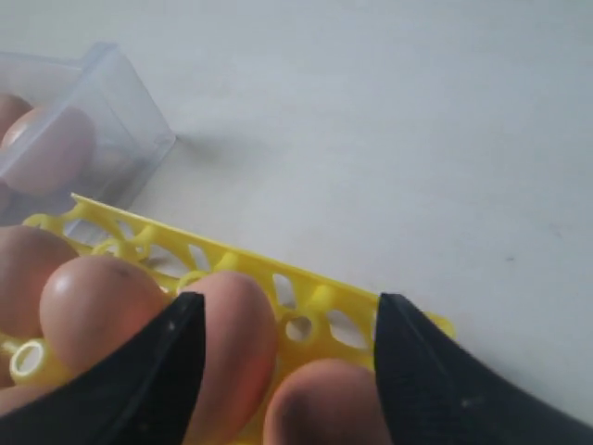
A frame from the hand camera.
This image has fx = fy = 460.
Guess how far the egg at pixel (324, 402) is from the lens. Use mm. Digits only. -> 129
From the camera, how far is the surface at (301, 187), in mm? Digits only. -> 261
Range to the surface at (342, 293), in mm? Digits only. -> 187
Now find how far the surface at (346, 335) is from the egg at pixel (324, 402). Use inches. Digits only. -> 3.0
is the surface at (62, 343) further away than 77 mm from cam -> yep
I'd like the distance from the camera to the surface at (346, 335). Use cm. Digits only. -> 20.3
